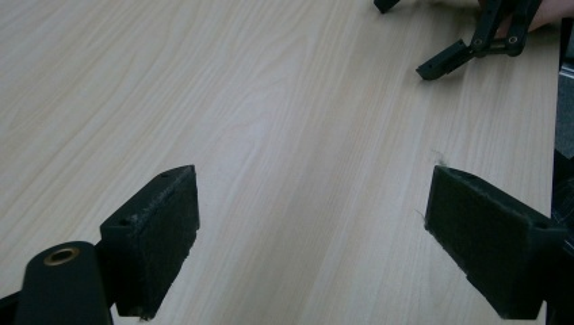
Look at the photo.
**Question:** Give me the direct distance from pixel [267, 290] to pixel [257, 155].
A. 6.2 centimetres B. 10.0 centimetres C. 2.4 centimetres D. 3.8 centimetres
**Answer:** B

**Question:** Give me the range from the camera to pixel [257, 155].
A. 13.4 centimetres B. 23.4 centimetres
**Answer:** B

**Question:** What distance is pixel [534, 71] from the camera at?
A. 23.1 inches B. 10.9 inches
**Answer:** B

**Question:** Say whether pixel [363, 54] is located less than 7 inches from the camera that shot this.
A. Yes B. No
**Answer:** B

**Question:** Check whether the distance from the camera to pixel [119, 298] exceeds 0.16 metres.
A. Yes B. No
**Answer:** B

